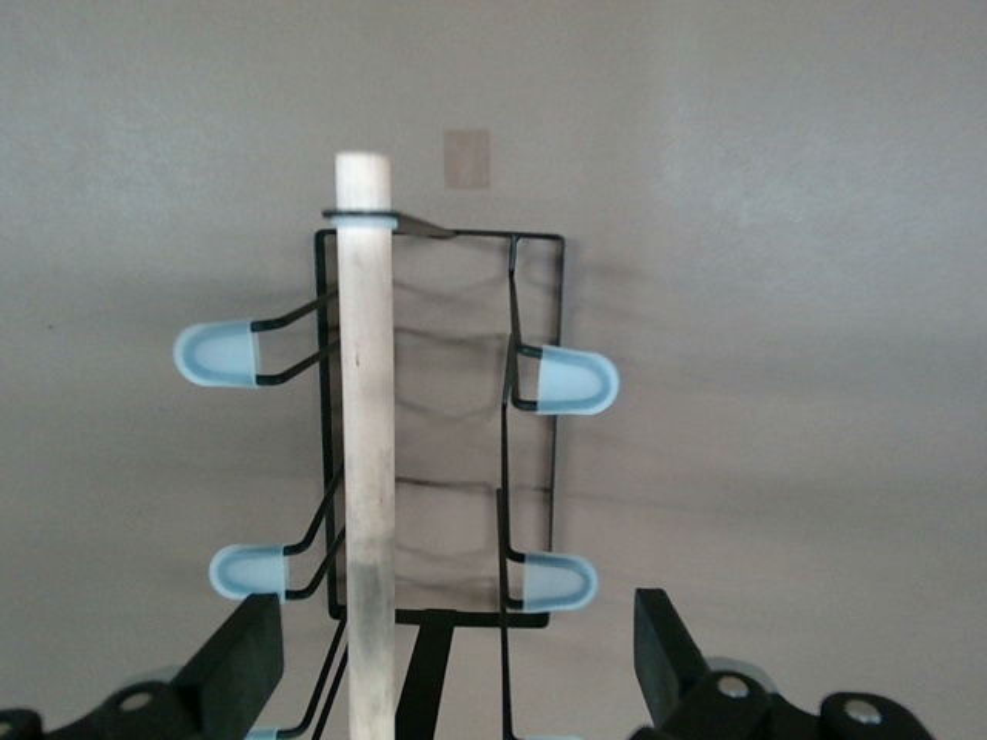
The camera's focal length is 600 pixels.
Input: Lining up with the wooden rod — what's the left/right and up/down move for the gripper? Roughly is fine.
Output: Shift 2 centimeters left and 11 centimeters up.
